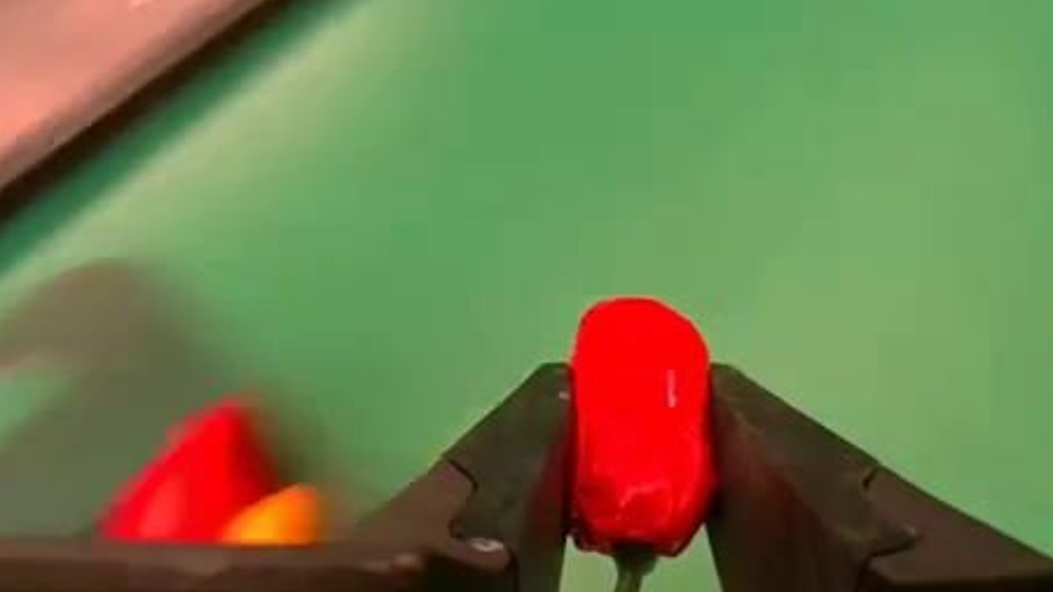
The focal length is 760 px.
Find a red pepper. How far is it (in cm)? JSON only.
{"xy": [639, 420], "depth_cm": 9.4}
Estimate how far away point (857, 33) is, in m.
0.308
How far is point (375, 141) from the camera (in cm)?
31.5
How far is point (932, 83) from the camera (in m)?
0.290
